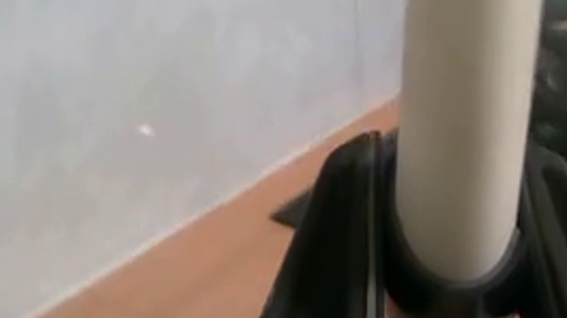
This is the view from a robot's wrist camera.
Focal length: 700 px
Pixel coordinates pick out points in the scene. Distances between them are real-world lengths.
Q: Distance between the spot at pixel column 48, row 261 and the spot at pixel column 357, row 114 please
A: About 42.0 cm.
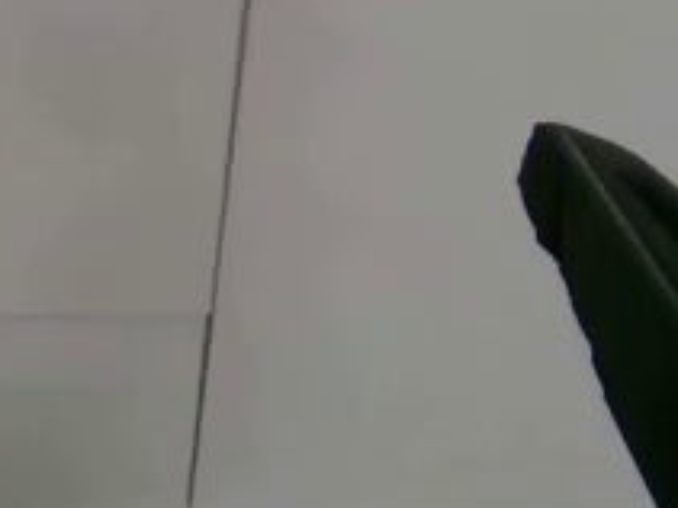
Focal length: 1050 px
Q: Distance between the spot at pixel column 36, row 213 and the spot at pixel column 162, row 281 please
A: About 8.4 cm.
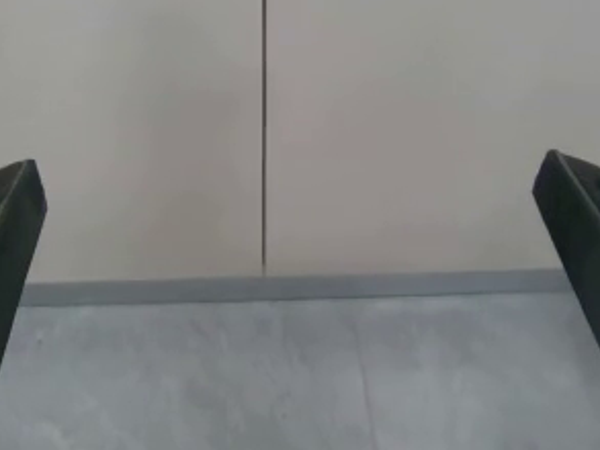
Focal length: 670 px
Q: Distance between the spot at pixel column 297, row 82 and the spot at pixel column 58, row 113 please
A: About 23.7 cm.
